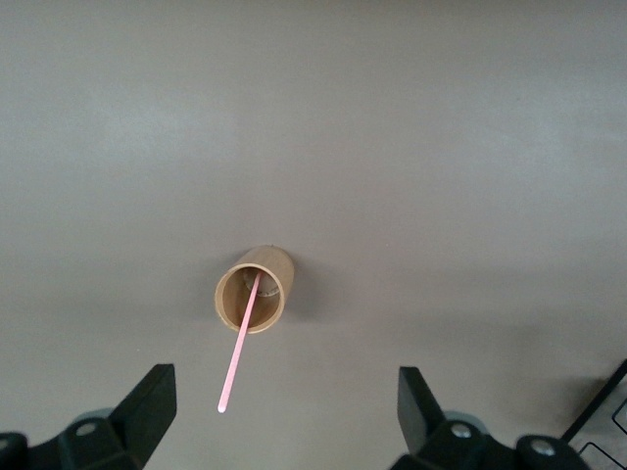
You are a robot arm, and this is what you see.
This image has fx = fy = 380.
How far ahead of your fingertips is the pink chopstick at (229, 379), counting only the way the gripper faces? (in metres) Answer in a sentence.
The forward distance from the fingertips along the approach axis to the pink chopstick at (229, 379) is 0.192 m.

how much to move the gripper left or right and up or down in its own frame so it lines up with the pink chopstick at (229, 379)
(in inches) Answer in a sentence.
To line the gripper up with the pink chopstick at (229, 379) in its own frame, it should move 2.8 in to the left and 4.0 in down.

